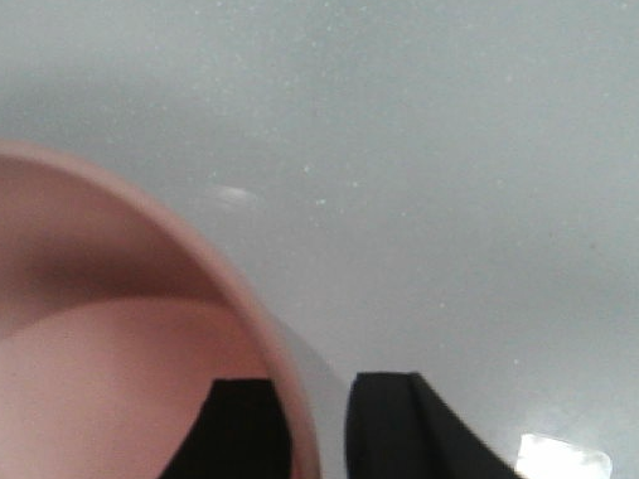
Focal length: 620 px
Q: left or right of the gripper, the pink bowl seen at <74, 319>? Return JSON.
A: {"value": "left"}
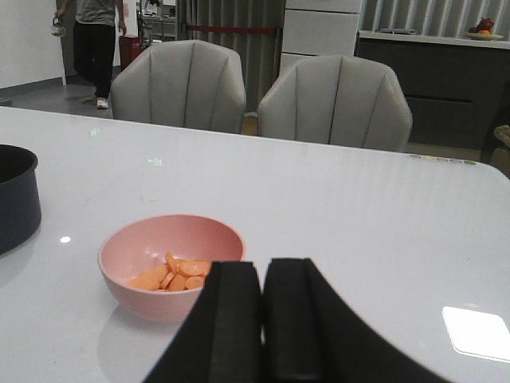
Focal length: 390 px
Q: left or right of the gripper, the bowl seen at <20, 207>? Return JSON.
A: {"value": "left"}
